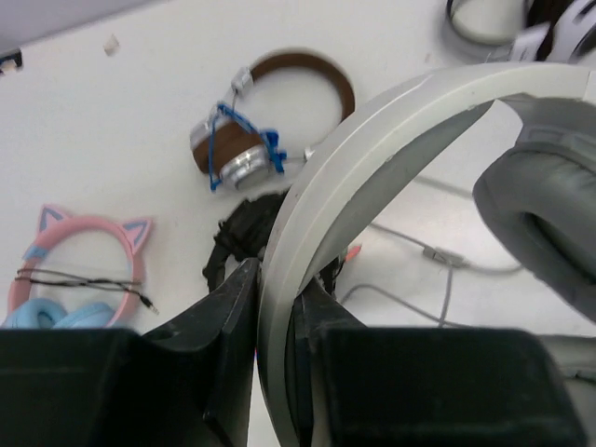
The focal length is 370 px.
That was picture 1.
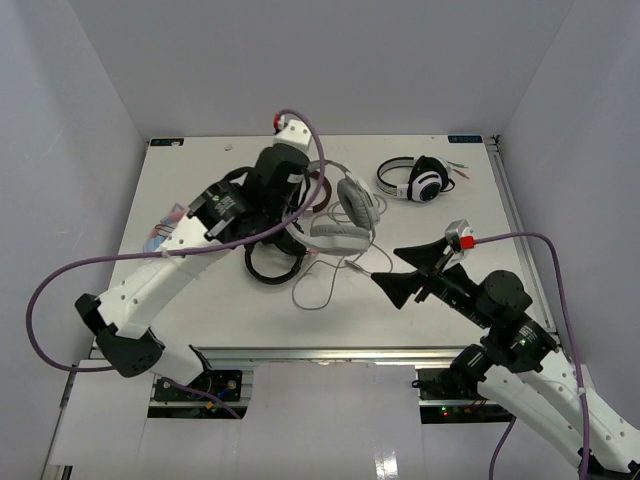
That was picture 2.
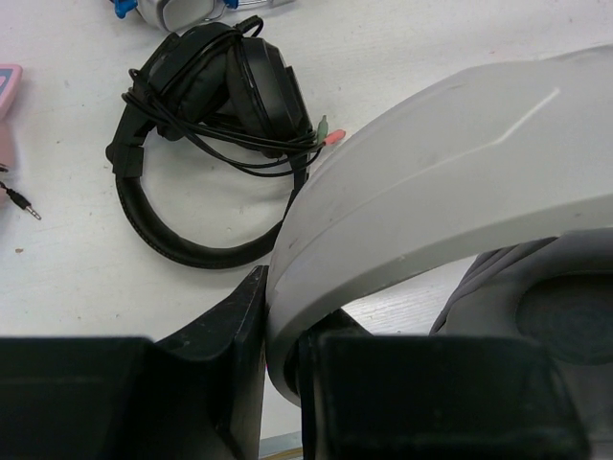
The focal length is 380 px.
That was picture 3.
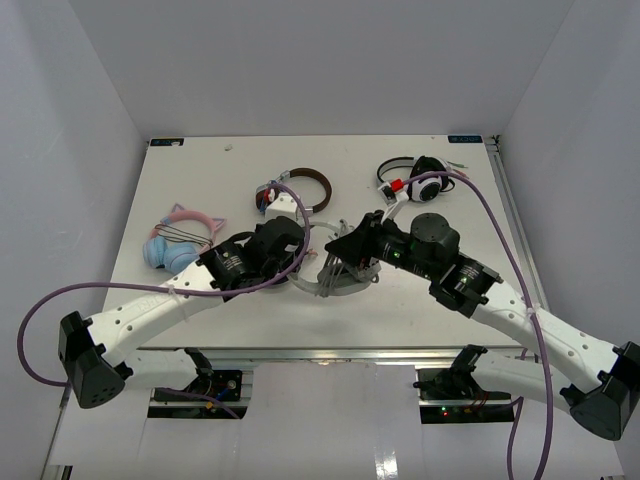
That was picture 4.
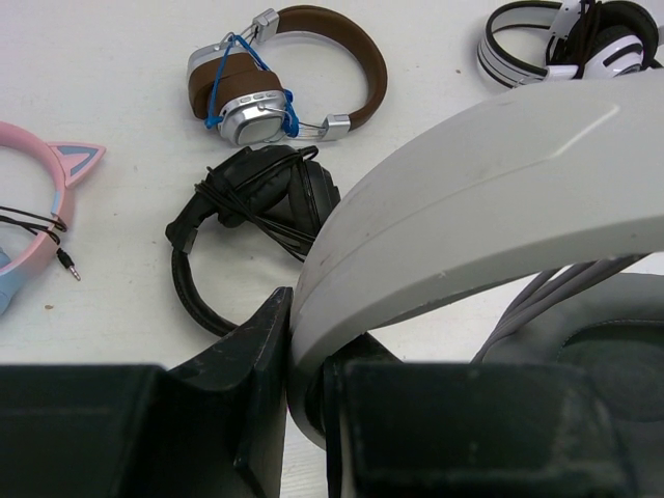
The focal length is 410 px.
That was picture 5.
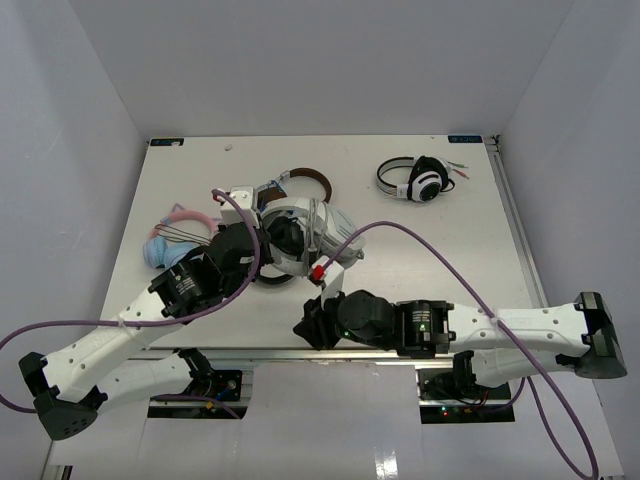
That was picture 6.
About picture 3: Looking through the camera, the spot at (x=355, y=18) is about 33.2 centimeters away.
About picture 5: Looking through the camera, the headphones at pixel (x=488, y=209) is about 6.4 centimeters away.
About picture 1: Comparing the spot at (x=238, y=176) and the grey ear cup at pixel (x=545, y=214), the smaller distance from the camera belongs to the grey ear cup at pixel (x=545, y=214).
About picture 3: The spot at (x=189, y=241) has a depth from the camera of 32.0 centimeters.
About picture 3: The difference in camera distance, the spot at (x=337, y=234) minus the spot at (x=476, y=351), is 4.4 centimeters.
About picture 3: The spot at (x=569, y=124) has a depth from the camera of 5.8 centimeters.
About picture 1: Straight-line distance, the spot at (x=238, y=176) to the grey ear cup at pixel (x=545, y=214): 33.5 centimeters.
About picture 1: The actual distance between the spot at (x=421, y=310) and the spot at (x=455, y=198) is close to 14.5 centimeters.
